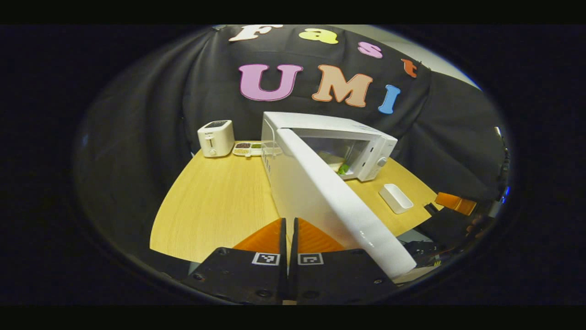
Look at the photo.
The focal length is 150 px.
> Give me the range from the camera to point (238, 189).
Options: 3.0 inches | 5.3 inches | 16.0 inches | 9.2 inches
16.0 inches
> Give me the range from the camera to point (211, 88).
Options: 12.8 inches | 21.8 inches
21.8 inches
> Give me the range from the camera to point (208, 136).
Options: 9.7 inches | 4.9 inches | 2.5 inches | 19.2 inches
19.2 inches
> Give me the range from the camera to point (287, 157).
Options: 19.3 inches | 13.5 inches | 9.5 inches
9.5 inches
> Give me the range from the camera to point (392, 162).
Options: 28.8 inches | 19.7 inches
28.8 inches
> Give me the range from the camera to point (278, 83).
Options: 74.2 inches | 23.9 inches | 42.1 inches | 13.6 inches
23.9 inches
